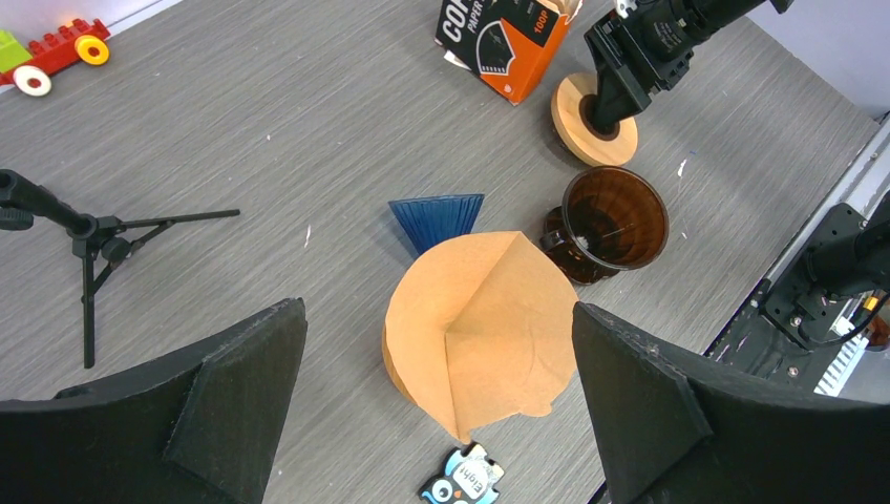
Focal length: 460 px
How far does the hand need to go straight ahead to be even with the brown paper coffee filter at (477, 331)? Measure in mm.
74 mm

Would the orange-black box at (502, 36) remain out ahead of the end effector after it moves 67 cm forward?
no

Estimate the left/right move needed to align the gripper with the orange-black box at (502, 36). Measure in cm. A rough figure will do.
6 cm to the right

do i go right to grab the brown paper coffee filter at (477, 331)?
yes

